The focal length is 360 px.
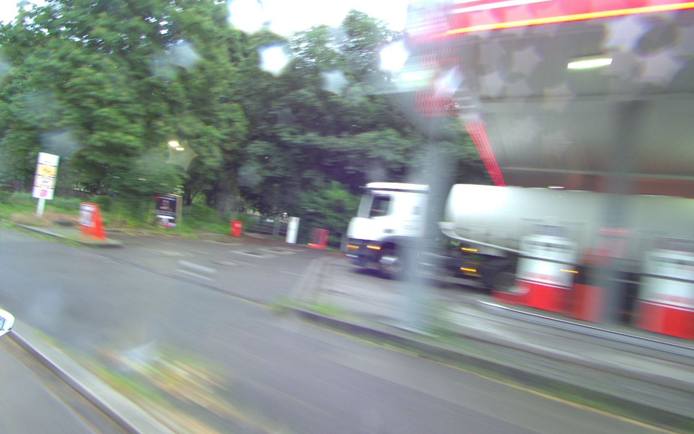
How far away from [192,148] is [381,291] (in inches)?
483

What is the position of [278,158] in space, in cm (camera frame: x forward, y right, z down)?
(1918, -378, -352)

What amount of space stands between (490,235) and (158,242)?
36.3 feet

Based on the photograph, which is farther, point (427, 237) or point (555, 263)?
point (555, 263)

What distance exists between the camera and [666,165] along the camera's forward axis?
11.2m

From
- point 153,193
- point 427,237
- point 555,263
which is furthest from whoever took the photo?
point 153,193

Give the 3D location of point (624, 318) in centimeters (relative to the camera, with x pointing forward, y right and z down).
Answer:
(1008, 779, 249)

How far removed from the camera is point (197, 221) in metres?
19.5

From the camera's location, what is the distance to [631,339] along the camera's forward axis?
22.2 ft

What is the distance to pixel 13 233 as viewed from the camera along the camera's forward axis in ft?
33.2

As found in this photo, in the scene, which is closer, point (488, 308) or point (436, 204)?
point (436, 204)

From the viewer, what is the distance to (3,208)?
43.1 ft

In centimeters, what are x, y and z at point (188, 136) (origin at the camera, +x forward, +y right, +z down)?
(1742, -780, -424)

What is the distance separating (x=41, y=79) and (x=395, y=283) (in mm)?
14159

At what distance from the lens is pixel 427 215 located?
5.07m

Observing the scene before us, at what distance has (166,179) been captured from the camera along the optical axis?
15104 millimetres

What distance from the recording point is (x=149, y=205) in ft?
49.6

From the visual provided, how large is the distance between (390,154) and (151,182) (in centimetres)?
1102

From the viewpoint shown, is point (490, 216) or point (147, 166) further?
point (147, 166)

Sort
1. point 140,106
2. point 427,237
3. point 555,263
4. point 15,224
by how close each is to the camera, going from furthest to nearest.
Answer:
point 140,106, point 15,224, point 555,263, point 427,237

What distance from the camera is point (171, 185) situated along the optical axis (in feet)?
50.2

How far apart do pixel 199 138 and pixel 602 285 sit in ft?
57.3

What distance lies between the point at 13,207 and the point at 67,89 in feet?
16.1
